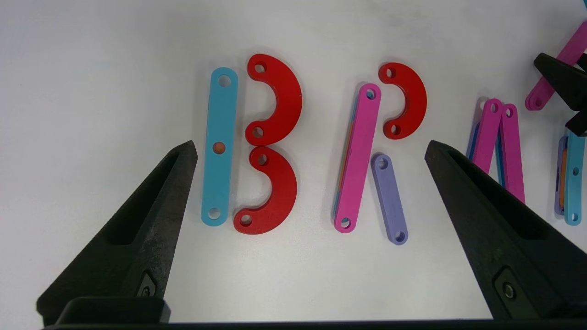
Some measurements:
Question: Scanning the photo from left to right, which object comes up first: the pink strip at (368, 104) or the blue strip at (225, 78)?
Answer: the blue strip

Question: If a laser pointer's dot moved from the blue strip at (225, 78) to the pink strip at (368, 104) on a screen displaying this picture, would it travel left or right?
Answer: right

